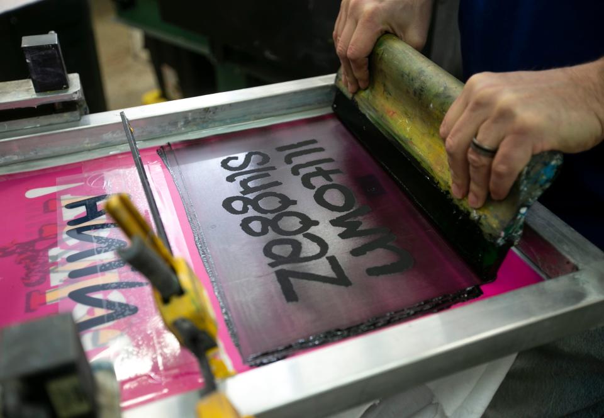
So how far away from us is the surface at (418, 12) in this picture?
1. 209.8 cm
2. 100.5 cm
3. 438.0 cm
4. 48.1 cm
2
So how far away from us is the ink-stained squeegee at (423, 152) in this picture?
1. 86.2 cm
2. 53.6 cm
1
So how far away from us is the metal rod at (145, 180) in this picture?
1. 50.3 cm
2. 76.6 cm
2
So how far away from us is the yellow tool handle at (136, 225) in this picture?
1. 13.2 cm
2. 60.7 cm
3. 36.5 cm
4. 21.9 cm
2
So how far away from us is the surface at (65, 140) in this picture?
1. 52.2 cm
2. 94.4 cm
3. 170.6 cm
2
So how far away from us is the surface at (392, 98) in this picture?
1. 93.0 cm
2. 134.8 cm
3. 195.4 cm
1
